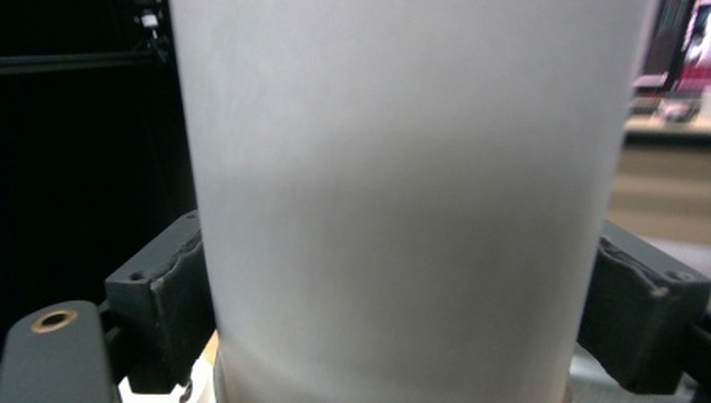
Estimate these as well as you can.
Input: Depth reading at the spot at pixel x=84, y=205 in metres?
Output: 1.07 m
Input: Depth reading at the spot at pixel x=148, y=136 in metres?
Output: 1.23 m
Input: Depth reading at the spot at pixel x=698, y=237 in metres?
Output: 1.27 m
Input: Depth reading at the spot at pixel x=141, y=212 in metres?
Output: 1.25 m
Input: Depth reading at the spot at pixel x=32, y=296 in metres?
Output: 0.97 m
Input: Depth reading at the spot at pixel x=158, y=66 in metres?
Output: 1.19 m
